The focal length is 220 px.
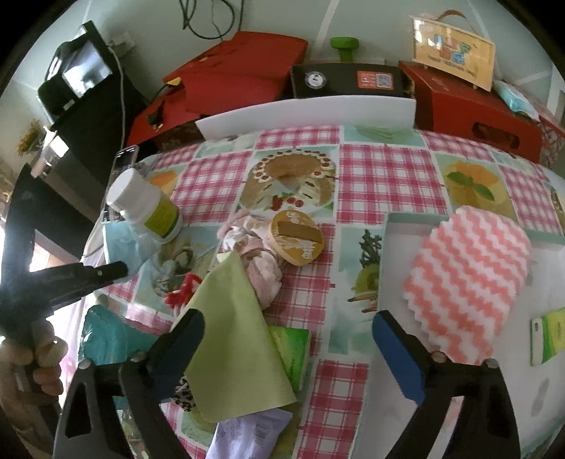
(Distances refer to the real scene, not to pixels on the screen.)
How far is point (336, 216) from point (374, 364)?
0.459 feet

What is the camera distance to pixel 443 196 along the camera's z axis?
187mm

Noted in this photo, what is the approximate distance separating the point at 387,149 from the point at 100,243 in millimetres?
515

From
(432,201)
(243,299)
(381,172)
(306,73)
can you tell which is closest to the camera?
(243,299)

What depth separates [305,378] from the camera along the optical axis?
0.484 ft

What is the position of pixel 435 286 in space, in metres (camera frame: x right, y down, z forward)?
(0.113, 0.029, 0.135)

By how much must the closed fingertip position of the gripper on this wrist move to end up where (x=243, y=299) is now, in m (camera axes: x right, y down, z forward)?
(-0.033, 0.002, 0.029)

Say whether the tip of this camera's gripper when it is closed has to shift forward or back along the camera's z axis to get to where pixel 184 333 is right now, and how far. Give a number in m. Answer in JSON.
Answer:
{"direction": "back", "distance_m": 0.043}

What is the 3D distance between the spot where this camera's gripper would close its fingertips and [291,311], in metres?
0.051

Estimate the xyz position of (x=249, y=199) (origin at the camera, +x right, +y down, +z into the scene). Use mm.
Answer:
(-44, -58, 250)

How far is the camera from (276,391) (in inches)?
4.75

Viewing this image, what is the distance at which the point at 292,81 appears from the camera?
10.39 inches

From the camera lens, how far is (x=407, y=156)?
0.222m

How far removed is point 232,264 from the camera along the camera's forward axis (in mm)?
171

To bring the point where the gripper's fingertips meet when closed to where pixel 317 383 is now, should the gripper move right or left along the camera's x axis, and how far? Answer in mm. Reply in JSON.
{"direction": "right", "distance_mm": 23}

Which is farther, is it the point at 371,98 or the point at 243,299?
the point at 371,98

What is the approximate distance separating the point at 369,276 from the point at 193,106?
1.422ft

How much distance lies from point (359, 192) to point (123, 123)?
64.4 cm

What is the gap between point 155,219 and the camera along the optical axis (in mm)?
218

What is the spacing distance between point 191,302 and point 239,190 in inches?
6.19

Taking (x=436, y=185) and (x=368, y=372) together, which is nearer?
(x=368, y=372)

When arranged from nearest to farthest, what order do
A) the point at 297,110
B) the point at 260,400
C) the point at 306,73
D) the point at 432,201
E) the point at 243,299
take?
the point at 260,400 → the point at 243,299 → the point at 432,201 → the point at 306,73 → the point at 297,110

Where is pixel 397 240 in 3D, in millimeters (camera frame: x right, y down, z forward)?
(99, -8, 176)

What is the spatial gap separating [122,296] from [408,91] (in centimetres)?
53.4

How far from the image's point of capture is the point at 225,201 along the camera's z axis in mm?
261

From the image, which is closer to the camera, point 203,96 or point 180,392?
point 180,392

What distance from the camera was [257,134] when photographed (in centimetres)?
30.9
